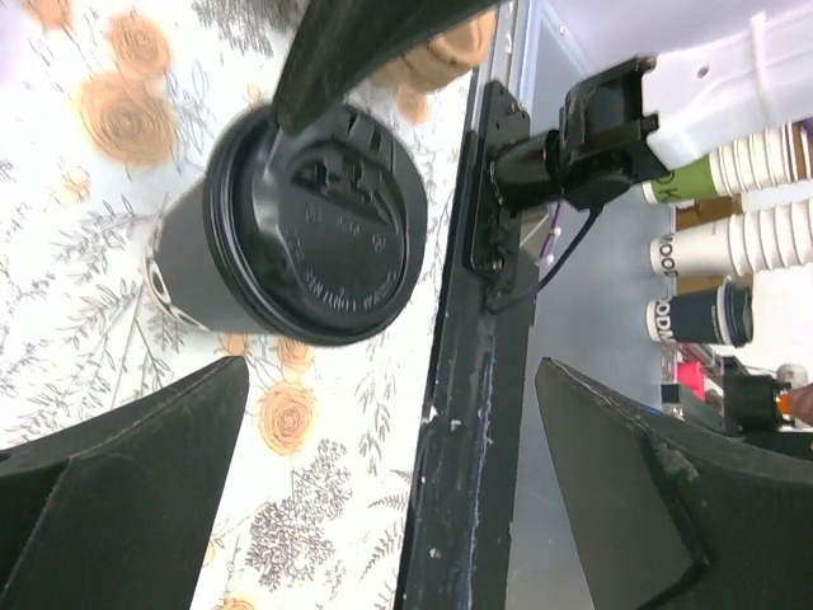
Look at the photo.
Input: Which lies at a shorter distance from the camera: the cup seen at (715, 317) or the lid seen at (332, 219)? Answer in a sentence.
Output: In the depth comparison of the cup seen at (715, 317) and the lid seen at (332, 219), the closer one is the lid.
